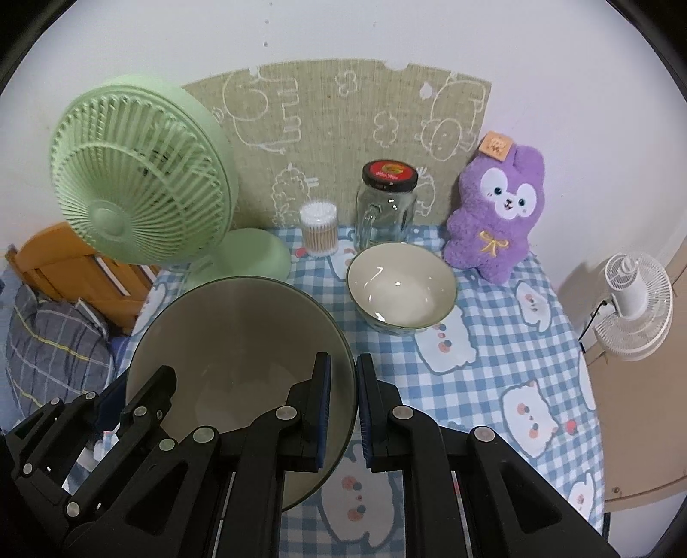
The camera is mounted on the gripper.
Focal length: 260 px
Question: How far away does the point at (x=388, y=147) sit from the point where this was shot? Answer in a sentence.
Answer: The point at (x=388, y=147) sits about 33.4 cm away.

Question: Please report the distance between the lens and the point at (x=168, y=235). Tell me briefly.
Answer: 18.0 cm or so.

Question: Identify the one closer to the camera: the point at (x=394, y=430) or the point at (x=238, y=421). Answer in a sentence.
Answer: The point at (x=394, y=430) sits closer.

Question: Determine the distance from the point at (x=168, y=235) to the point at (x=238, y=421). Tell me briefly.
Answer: Close to 15.5 cm.

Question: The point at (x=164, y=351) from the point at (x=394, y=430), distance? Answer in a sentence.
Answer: I get 13.3 cm.

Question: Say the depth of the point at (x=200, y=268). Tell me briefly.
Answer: About 36.7 cm from the camera.

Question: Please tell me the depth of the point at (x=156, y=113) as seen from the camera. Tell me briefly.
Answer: Somewhere near 10.8 cm.

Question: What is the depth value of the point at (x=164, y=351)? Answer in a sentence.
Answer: I'd say 12.9 cm.

